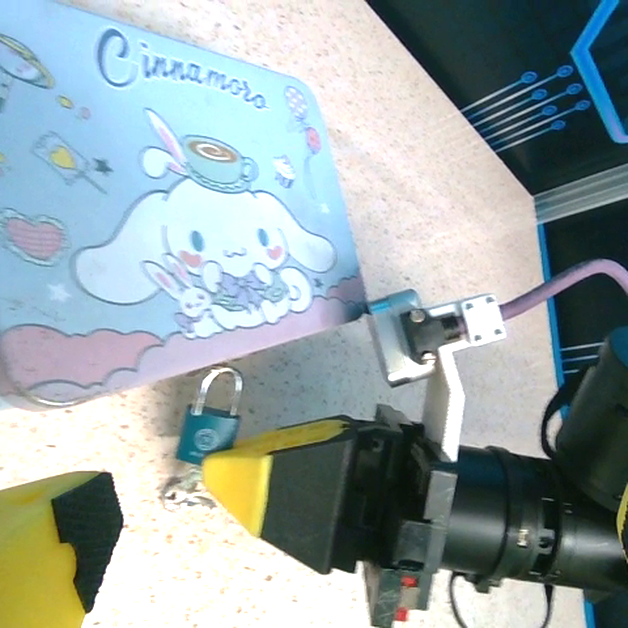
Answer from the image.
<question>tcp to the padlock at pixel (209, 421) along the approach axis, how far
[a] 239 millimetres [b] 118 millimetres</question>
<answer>[b] 118 millimetres</answer>
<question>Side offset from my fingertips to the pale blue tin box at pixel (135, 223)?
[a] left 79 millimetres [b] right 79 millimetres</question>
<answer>[a] left 79 millimetres</answer>
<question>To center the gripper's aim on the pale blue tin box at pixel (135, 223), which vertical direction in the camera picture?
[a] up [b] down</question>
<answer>[a] up</answer>
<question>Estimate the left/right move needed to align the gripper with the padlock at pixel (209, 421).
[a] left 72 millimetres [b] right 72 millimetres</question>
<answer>[a] left 72 millimetres</answer>
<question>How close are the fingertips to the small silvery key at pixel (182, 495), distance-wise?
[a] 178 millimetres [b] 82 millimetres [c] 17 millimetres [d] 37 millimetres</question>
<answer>[a] 178 millimetres</answer>
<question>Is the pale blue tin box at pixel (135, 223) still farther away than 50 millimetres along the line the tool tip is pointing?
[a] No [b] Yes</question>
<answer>[b] Yes</answer>
